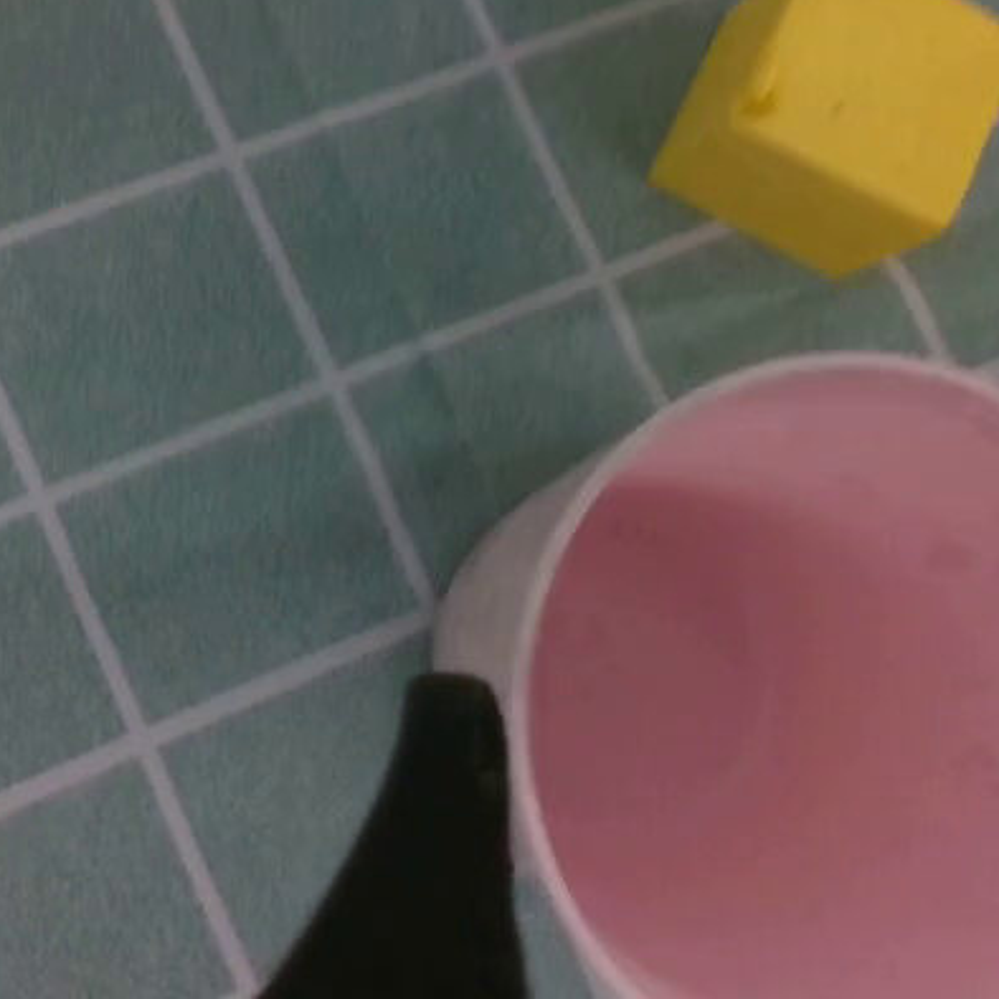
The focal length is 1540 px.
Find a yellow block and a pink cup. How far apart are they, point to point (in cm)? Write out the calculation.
Yellow block: at (850, 87), depth ≈ 23.5 cm
Pink cup: at (817, 650), depth ≈ 23.1 cm
Gap across the image ≈ 8.5 cm
Depth gap = 23.5 - 23.1 = 0.4 cm
Distance = √(gap across the image² + depth gap²) = √(8.5² + 0.4²) = 8.5 cm
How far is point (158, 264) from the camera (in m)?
0.25
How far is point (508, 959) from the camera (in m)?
0.08
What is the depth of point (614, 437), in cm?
25.6
